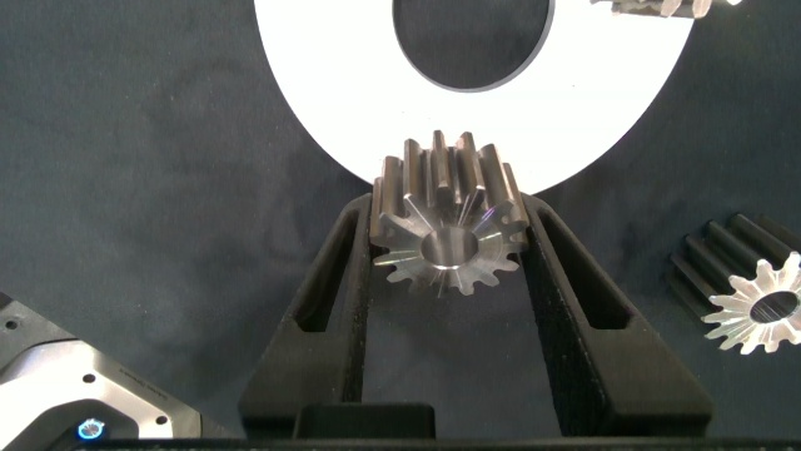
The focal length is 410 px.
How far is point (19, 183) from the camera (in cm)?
16.9
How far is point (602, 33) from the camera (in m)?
0.129
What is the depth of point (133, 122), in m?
0.154
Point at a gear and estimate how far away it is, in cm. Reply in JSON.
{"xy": [448, 219], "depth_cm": 10.2}
